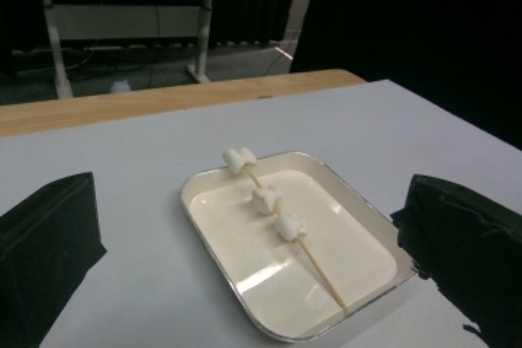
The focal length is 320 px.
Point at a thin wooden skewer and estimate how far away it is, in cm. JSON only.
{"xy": [340, 300], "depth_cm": 21.4}
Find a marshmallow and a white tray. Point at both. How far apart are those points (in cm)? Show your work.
Marshmallow: at (292, 228), depth ≈ 23.9 cm
White tray: at (292, 308), depth ≈ 20.8 cm
Gap across the image ≈ 4.8 cm
Depth gap = 23.9 - 20.8 = 3.1 cm
Total distance = sqrt(gap across the image^2 + depth gap^2) = sqrt(4.8^2 + 3.1^2) = 5.7 cm
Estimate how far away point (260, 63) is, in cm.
206.8
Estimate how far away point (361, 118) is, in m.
0.431
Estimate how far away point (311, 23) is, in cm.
123.2
